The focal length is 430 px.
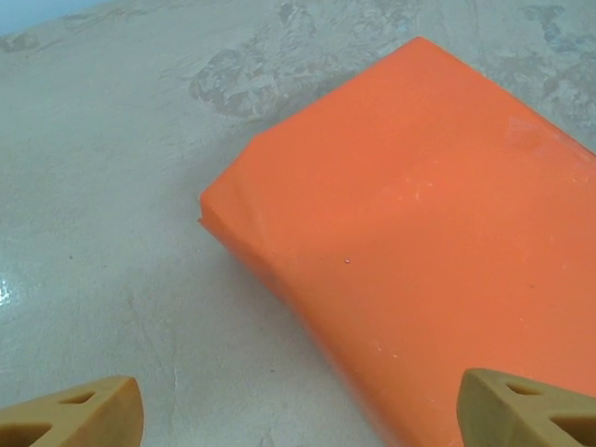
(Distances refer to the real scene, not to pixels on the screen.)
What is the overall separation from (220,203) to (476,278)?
0.385ft

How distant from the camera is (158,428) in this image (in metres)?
0.220

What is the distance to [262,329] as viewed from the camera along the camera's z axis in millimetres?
241

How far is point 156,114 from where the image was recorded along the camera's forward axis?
1.058ft

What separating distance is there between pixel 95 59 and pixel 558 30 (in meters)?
0.372

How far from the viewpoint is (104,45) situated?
14.32 inches

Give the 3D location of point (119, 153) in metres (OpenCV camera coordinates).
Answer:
(-0.129, -0.050, 0.307)

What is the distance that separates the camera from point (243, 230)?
0.193m

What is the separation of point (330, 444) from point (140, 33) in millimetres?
350

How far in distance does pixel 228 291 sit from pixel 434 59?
172 mm

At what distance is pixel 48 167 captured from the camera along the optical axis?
0.306 meters

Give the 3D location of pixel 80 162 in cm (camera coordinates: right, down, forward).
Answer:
(-15.7, -4.4, 30.6)

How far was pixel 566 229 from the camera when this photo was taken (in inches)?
7.06

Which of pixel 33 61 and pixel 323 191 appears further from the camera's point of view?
pixel 33 61

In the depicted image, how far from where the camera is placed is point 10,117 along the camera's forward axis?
0.332 meters

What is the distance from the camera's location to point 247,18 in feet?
1.204

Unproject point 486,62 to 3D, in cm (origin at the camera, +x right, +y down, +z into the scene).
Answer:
(14.3, -12.1, 32.5)

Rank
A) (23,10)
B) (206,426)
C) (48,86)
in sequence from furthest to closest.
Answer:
(23,10) > (48,86) > (206,426)

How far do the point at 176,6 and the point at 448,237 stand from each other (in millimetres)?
330

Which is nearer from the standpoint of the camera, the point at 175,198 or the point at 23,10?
the point at 175,198

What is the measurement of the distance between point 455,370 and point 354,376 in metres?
0.038

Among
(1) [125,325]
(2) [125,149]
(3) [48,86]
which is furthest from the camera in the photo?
(3) [48,86]

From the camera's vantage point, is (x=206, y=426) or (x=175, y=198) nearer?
(x=206, y=426)
